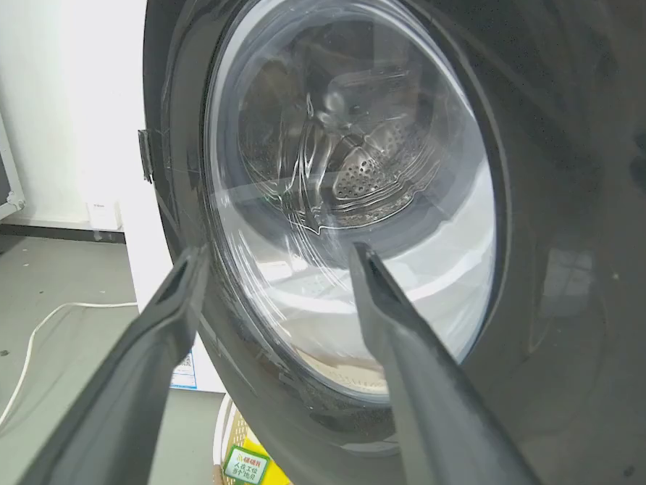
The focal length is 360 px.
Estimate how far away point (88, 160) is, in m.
1.03
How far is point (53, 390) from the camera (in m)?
0.67
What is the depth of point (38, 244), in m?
1.15
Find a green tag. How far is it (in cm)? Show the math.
Pixel: (246, 466)
Edges: (228, 459), (263, 473)
Size in pixels = sqrt((263 - 228)**2 + (473 - 459)**2) = 38 px
Real size ~ 4.7 cm
Depth = focal length * real size / size in pixels = 360 * 4.7 / 38 = 44.5 cm
